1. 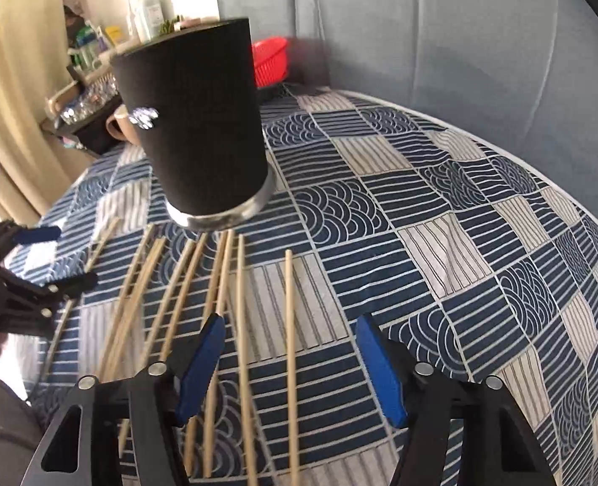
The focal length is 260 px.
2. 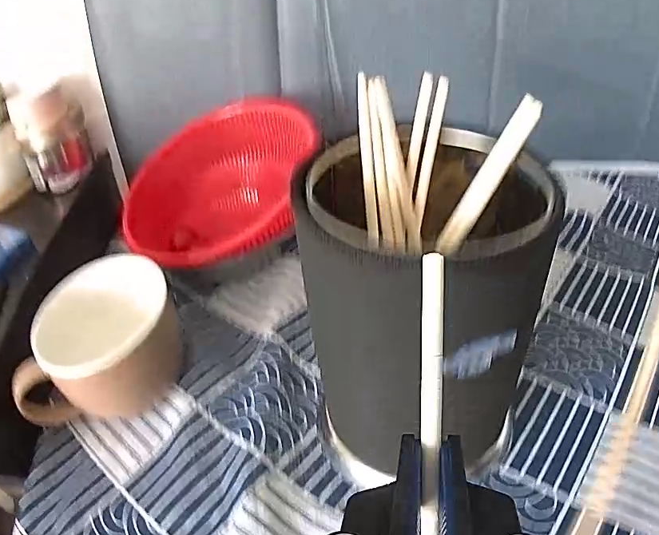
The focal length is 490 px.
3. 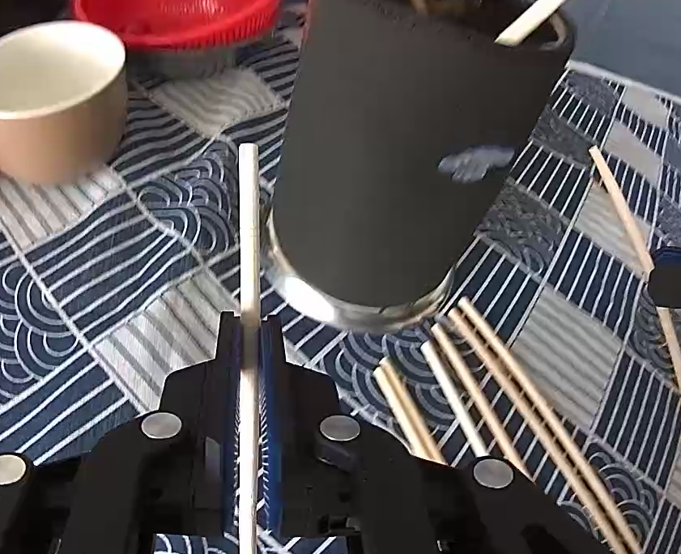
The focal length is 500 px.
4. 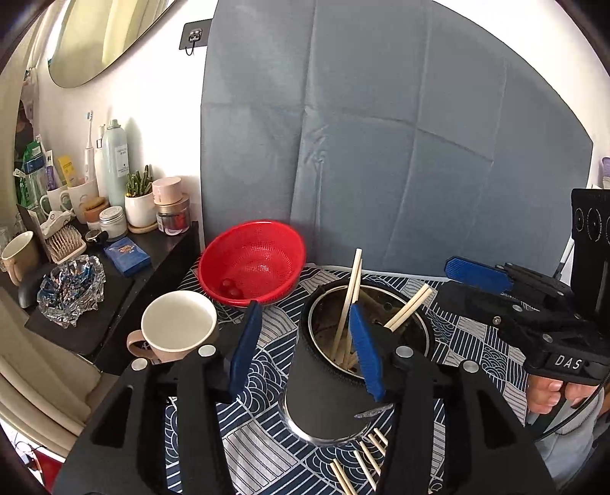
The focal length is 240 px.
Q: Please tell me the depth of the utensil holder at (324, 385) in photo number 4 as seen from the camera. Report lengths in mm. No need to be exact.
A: About 135 mm.
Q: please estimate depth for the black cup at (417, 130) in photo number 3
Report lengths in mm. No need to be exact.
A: Close to 164 mm.
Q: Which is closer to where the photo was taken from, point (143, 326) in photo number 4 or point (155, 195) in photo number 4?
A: Pretty sure it's point (143, 326) in photo number 4.
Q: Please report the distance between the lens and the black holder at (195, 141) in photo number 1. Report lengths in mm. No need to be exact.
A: Roughly 159 mm from the viewpoint.
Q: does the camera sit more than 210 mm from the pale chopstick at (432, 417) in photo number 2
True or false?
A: False.
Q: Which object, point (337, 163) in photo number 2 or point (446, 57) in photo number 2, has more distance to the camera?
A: Point (446, 57) in photo number 2 is deeper.
